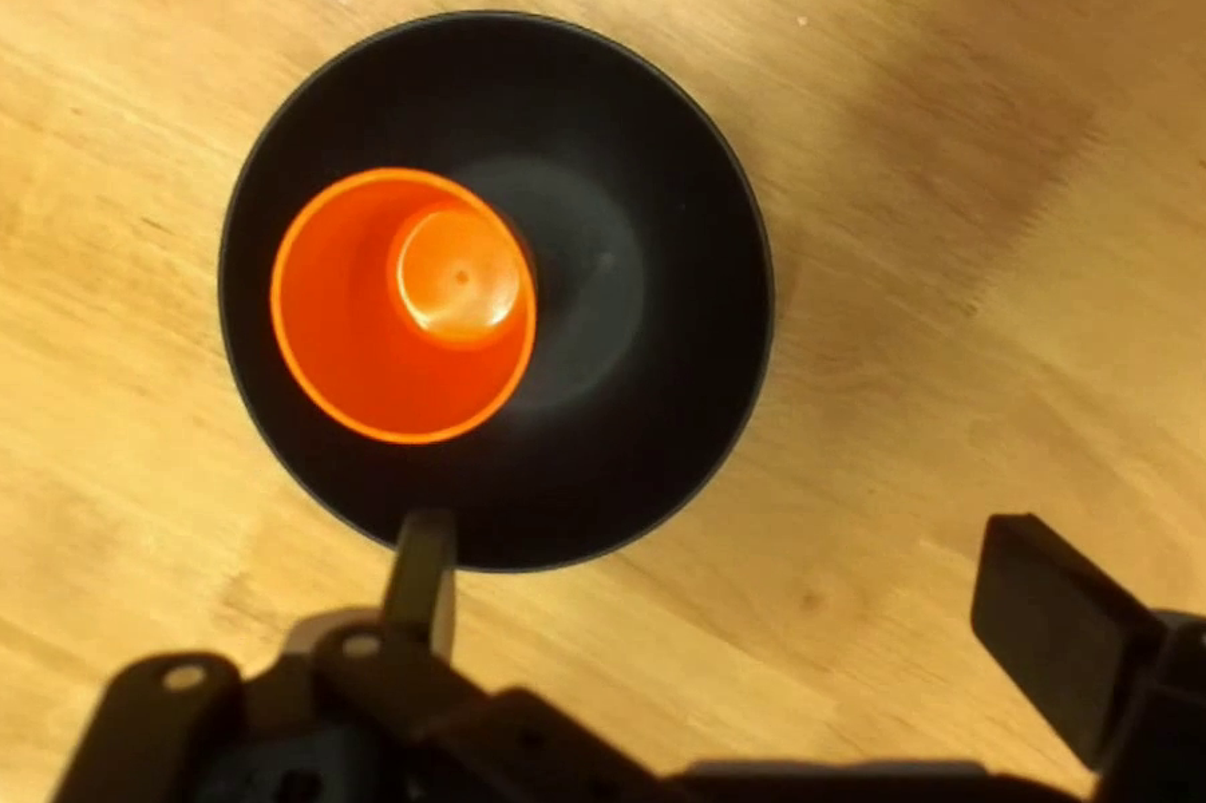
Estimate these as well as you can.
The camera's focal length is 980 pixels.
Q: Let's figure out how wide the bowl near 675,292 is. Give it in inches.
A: 6.7 in wide.
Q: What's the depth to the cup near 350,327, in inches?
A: About 13.0 in.
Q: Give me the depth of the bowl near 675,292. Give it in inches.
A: Looks like 13.4 in.
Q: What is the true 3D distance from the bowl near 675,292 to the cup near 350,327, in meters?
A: About 0.112 m.
